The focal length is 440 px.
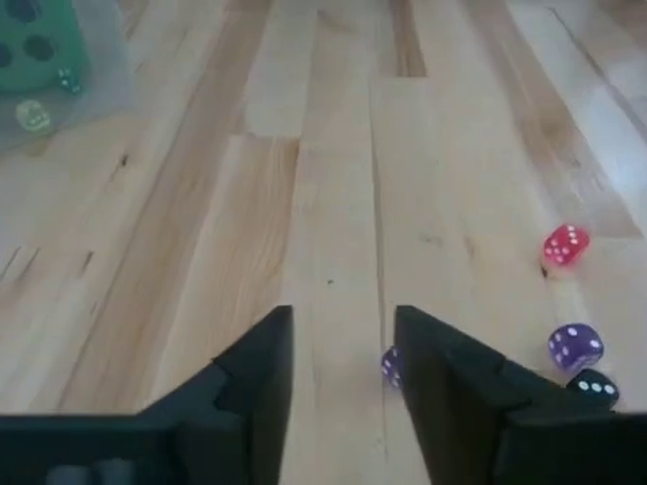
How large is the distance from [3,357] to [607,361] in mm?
241

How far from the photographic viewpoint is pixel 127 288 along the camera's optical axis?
19.3 cm

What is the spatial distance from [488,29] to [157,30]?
286 mm

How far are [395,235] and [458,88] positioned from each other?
155mm

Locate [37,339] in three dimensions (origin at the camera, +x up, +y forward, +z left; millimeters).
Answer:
(-40, 175, 118)

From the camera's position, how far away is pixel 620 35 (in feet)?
1.232

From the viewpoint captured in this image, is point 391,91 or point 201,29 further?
point 201,29

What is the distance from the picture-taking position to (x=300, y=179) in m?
0.246

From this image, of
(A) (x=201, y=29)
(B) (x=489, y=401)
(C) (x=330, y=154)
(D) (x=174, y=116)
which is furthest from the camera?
(A) (x=201, y=29)

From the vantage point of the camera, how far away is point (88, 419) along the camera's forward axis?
0.113ft

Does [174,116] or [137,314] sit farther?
[174,116]

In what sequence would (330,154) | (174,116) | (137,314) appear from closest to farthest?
1. (137,314)
2. (330,154)
3. (174,116)

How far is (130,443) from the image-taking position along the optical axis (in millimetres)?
34

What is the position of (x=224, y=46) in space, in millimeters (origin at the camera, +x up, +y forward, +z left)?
(159, 354, 80)

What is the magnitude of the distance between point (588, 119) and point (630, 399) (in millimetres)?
196

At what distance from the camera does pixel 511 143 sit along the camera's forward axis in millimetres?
271

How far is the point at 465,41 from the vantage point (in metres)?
0.365

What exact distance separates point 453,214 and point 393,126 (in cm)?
8.2

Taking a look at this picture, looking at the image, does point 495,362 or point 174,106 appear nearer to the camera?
point 495,362

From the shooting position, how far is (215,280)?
7.80 inches

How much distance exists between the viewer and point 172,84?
314 millimetres

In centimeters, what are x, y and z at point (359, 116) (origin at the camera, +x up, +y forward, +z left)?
(8.2, 28.9, -2.4)

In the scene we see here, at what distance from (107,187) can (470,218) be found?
0.197 metres
